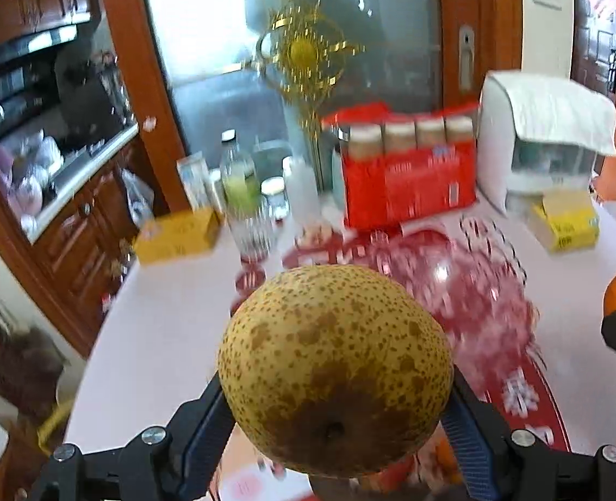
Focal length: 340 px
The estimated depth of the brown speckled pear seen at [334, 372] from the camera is 7.0 centimetres.
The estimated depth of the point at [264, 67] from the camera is 63.2 centimetres.
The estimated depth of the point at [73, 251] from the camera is 127.2 centimetres.
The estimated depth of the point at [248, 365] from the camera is 7.5 centimetres.
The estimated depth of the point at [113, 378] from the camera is 45.8 centimetres.
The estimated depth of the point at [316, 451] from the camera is 7.3 centimetres.
